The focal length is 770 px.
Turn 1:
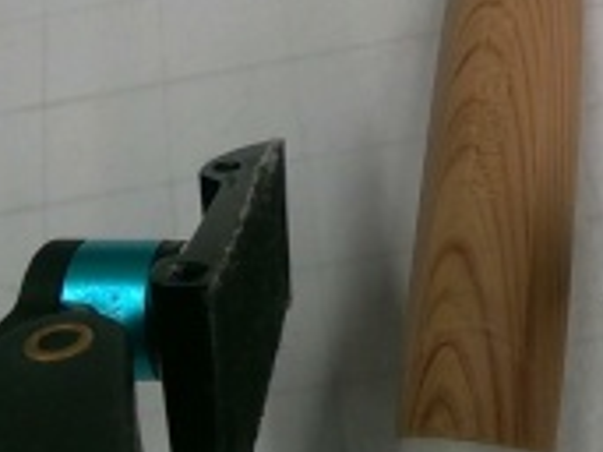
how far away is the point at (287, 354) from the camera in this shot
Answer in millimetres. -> 127
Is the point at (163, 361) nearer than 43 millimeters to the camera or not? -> no
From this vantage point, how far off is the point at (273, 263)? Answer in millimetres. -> 90
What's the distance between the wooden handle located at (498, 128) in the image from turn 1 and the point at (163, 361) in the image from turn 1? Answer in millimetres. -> 62
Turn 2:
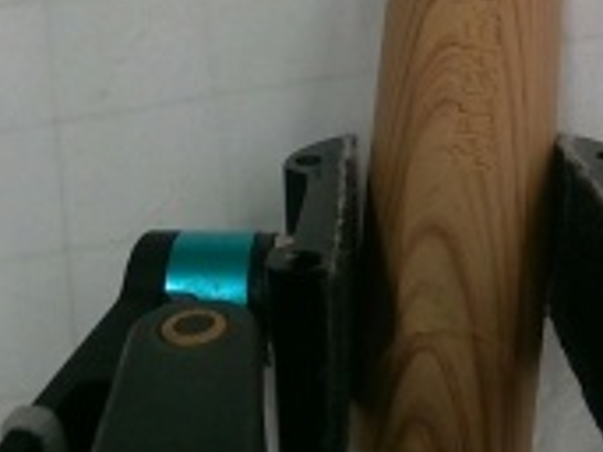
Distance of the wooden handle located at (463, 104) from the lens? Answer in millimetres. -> 81
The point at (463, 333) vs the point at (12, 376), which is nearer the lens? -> point at (463, 333)
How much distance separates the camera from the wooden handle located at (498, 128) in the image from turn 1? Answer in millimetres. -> 109
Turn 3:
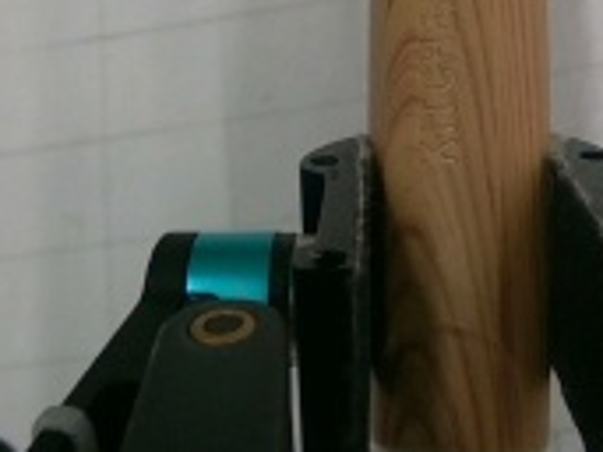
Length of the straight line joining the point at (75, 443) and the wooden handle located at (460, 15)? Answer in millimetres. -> 56
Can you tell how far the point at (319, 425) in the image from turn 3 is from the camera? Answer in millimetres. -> 72
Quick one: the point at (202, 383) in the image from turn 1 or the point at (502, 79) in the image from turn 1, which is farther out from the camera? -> point at (502, 79) in the image from turn 1
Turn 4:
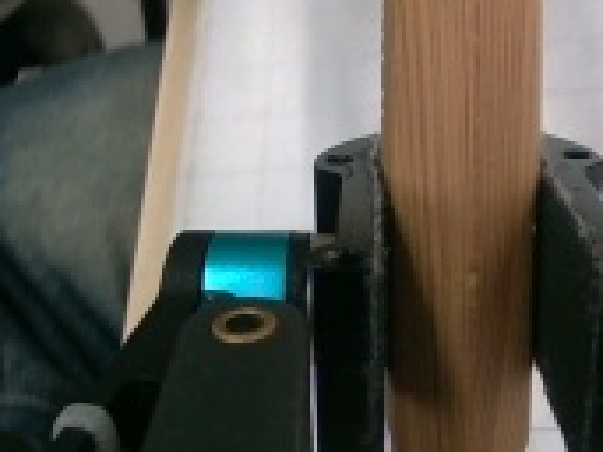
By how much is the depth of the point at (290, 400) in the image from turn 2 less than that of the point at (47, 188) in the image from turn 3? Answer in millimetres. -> 75
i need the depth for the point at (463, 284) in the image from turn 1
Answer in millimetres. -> 102
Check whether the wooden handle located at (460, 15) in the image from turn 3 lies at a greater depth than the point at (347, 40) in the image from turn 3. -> no
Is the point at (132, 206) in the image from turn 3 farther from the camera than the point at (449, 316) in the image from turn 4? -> yes
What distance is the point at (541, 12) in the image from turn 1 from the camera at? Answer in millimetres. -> 116
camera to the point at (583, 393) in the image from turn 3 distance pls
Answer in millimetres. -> 75
